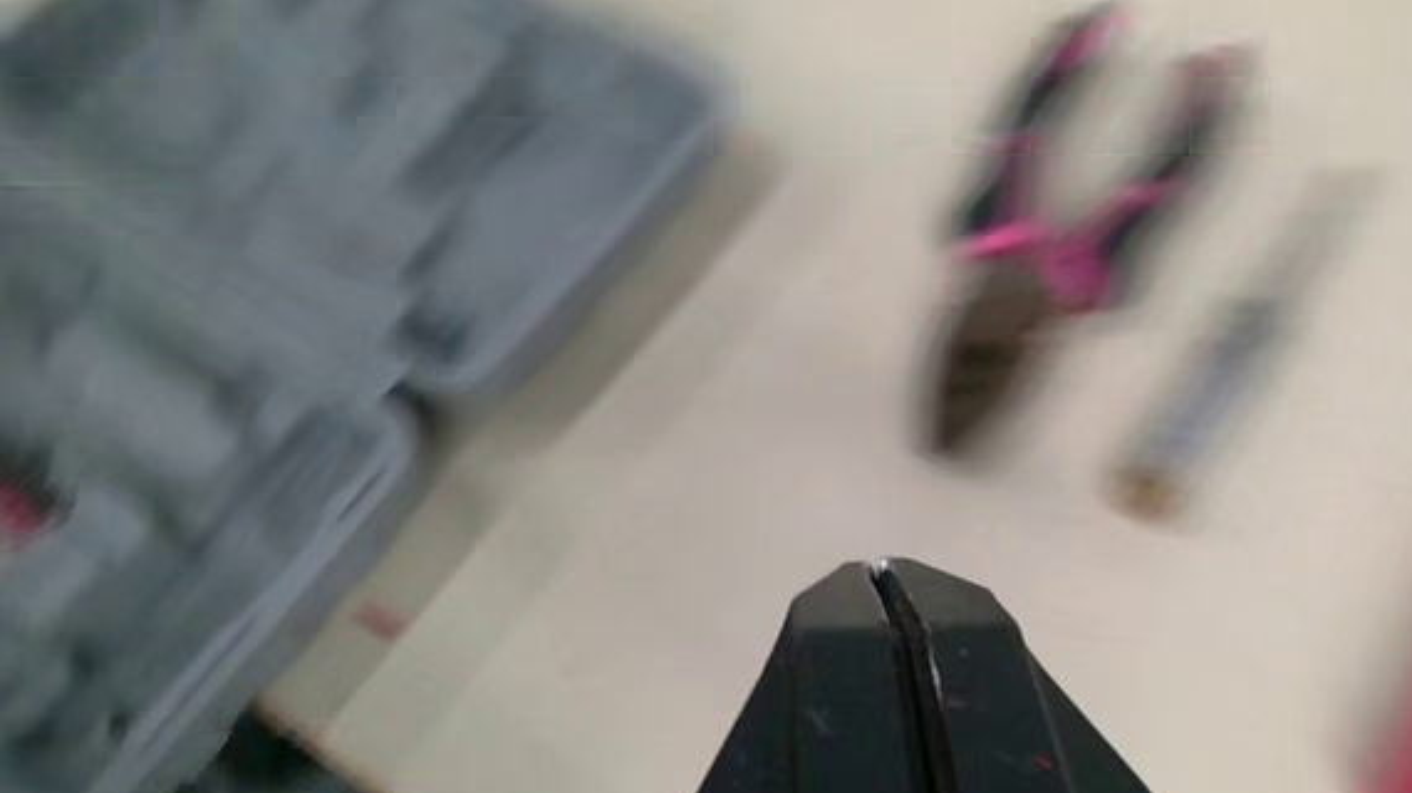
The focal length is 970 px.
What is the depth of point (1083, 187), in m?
0.27
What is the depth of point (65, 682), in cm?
21.9
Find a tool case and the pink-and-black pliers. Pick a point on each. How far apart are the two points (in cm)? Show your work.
Tool case: pixel (328, 177), depth ≈ 27.7 cm
Pink-and-black pliers: pixel (1044, 271), depth ≈ 24.9 cm
Offset in the image plane ≈ 20.1 cm
Depth offset = 27.7 - 24.9 = 2.8 cm
Total distance = sqrt(offset in the image plane^2 + depth offset^2) = sqrt(20.1^2 + 2.8^2) = 20.3 cm
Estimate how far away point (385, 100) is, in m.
0.29
